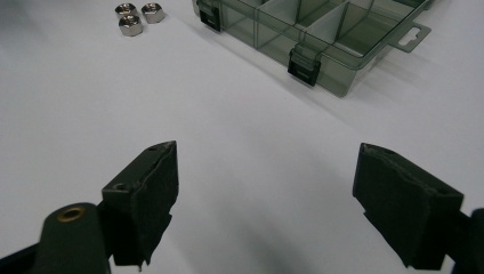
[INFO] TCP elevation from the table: 56mm
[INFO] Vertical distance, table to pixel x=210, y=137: 0mm
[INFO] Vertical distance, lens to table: 154mm
